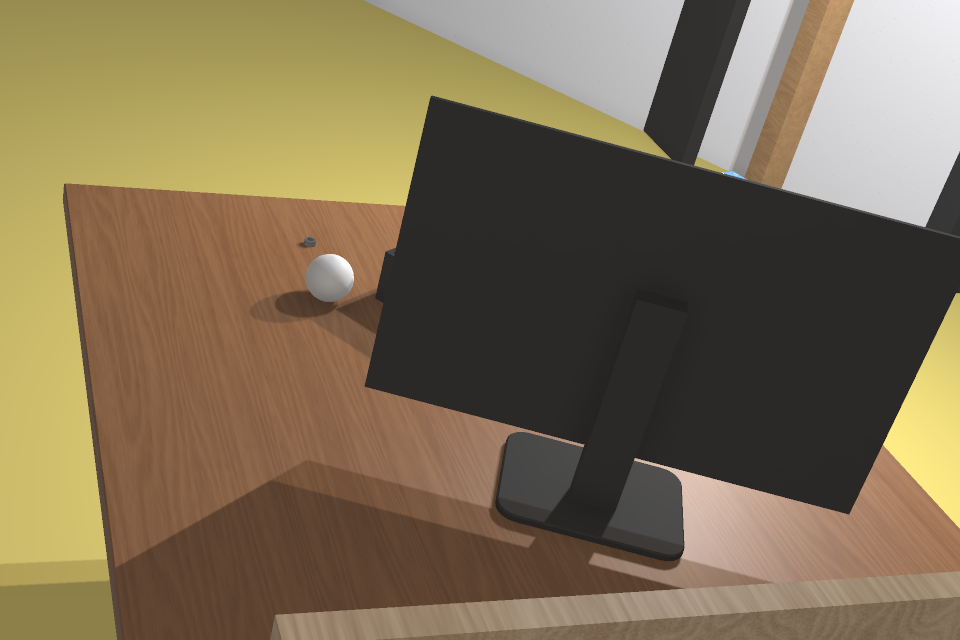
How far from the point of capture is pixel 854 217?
4.221 ft

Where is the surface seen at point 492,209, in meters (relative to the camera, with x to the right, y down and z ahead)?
(0.013, -0.115, 1.327)

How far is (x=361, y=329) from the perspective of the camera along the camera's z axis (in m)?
1.694

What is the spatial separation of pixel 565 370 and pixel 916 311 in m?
0.376

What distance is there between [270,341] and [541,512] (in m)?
0.429

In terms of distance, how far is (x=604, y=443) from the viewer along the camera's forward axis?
141.8cm

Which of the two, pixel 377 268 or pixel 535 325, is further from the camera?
pixel 377 268

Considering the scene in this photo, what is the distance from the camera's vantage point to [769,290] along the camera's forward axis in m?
1.335

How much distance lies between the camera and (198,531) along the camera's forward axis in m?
1.285

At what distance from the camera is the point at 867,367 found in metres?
1.365

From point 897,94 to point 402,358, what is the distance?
3.013 metres

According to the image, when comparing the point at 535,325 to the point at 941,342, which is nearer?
the point at 535,325

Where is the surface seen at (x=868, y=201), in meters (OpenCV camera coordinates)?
(1.265, -0.386, 4.141)

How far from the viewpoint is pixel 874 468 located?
66.77 inches

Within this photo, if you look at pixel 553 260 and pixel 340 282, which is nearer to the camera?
pixel 553 260

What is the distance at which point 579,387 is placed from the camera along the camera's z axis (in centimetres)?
141.8

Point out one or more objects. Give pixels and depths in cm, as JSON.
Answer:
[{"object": "monitor", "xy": [649, 324], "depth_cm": 134.1}]

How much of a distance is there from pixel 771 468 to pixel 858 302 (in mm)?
226
